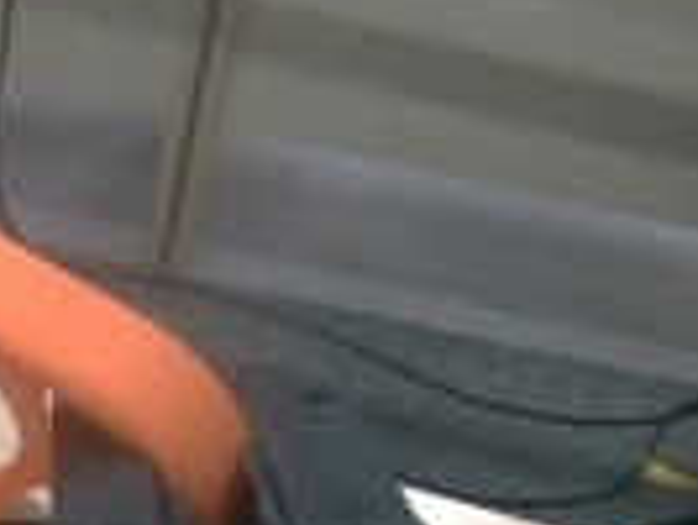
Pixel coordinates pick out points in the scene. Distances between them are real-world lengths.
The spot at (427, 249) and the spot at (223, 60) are 0.5 meters apart.
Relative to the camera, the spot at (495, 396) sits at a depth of 1.7 meters.
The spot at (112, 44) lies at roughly 1.5 meters from the camera.
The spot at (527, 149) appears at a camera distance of 1.5 meters.
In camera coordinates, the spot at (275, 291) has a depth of 1.8 meters.
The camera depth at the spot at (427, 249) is 1.8 meters.
